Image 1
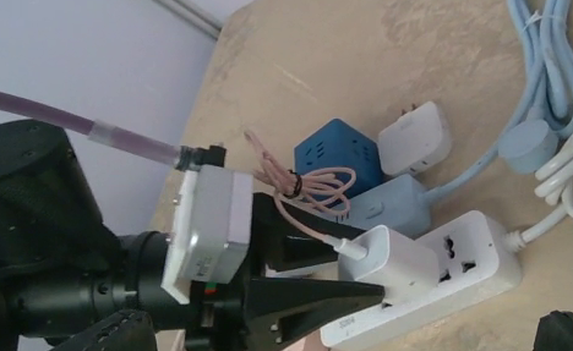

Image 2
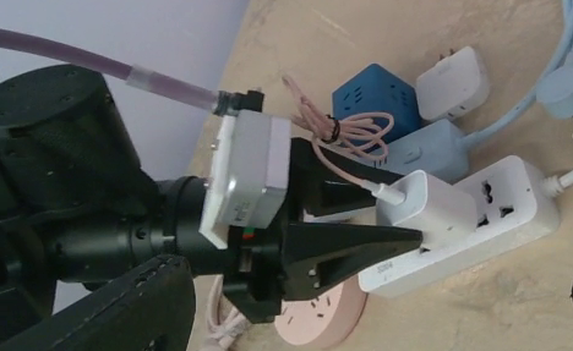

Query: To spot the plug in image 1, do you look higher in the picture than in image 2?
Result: No
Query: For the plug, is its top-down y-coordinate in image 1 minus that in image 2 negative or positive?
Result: Positive
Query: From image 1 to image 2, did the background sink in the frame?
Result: No
